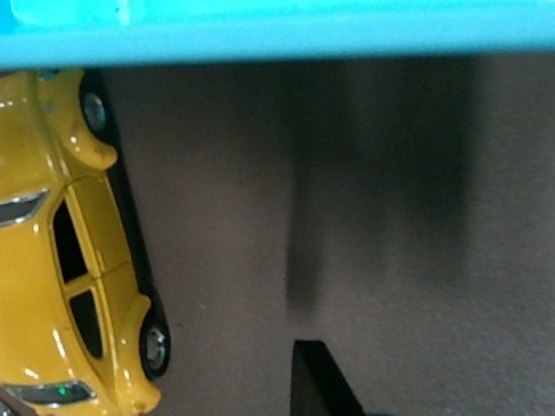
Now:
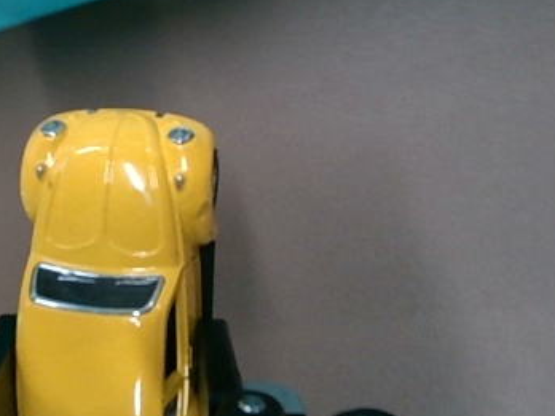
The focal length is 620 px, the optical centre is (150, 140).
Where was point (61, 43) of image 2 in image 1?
[288, 95]
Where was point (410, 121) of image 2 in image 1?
out of view
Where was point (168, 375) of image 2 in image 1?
moved
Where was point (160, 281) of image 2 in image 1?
moved
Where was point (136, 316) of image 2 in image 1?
moved
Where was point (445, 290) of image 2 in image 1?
out of view
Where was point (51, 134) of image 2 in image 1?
moved
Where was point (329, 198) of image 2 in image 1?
out of view
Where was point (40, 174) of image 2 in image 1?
moved
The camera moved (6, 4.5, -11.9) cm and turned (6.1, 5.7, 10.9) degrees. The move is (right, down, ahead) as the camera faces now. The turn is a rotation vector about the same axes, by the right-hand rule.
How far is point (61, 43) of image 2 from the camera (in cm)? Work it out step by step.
Same point in image 1: (288, 95)
Lens distortion: small
Corrected for the turn = (288, 95) rotated by (-6.1, -5.7, -10.9) degrees = (220, 142)
Parallax in x = 220 - 61 = 159 px
Pixels from centre = 220 - 150 = 70 px
Depth = (focal length · move right - pixels from centre · move ahead) / parallax = (620 · 6 - 70 · (-11.9)) / 159 = (3720 - (-833)) / 159 = 4553 / 159 = 28.6 cm
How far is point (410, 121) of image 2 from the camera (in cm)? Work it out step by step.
Same point in image 1: out of view, so can't triangulate
Depth by eye ≈ 24.4 cm
